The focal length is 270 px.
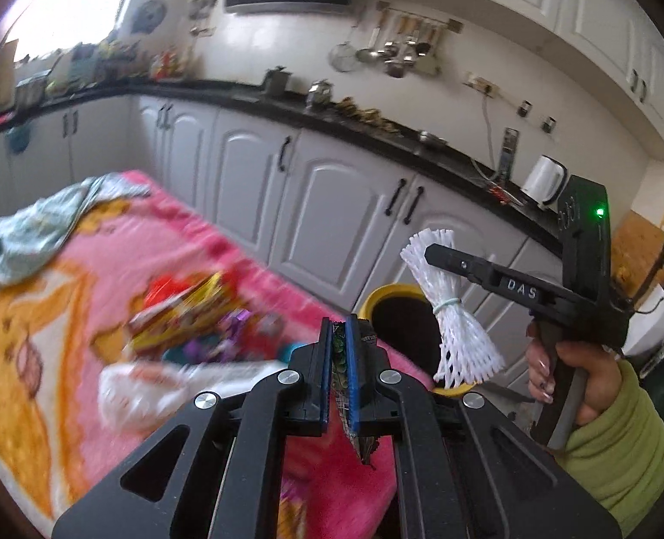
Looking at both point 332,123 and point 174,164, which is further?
point 174,164

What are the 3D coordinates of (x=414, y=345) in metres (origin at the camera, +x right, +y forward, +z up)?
(0.204, 0.615, -0.189)

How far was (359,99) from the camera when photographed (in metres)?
1.117

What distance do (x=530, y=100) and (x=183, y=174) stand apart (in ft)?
5.558

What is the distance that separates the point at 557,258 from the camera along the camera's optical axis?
60.5cm

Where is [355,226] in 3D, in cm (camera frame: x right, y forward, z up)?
(7.7, 85.8, 13.9)

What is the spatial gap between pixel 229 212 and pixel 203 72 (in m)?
1.269

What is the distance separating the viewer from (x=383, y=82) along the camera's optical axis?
1030 mm

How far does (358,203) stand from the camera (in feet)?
2.667

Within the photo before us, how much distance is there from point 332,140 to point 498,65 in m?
0.938

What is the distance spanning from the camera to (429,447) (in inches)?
1.87

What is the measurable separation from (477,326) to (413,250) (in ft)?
0.298

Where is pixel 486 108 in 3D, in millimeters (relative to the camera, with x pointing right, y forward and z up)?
(707, 897, 738)

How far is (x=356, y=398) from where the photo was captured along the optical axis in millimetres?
72

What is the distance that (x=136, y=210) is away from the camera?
15.57 inches

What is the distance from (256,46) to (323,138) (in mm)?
1092

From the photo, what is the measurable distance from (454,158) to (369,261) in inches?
23.97

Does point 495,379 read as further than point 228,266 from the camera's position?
Yes

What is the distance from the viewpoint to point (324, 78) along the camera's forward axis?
1.119m

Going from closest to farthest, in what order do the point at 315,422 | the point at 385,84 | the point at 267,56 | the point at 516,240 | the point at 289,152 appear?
the point at 315,422 → the point at 516,240 → the point at 289,152 → the point at 385,84 → the point at 267,56

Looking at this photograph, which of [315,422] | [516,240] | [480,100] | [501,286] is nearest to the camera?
[315,422]

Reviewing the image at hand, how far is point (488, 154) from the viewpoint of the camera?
0.999 meters

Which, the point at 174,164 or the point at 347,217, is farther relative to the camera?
the point at 174,164
